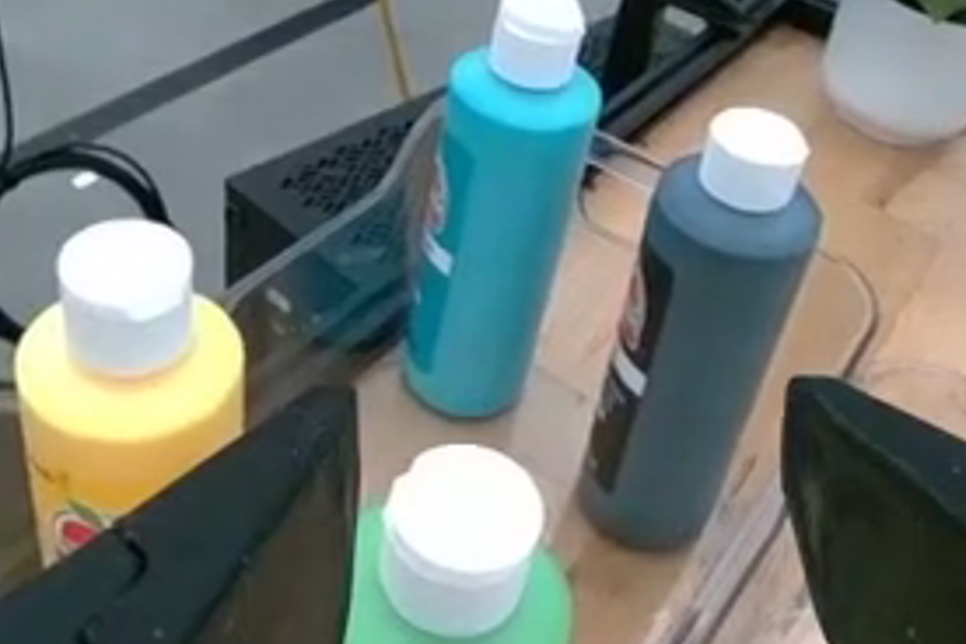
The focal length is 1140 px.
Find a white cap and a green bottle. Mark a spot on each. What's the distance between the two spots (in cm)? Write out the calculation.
White cap: pixel (467, 498), depth ≈ 20.0 cm
Green bottle: pixel (460, 621), depth ≈ 20.1 cm
Gap across the image ≈ 2.2 cm
Depth gap = 20.1 - 20.0 = 0.1 cm
Straight-line distance = √(gap across the image² + depth gap²) = √(2.2² + 0.1²) = 2.2 cm
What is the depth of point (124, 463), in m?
0.24
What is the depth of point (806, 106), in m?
0.66
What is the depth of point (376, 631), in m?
0.20
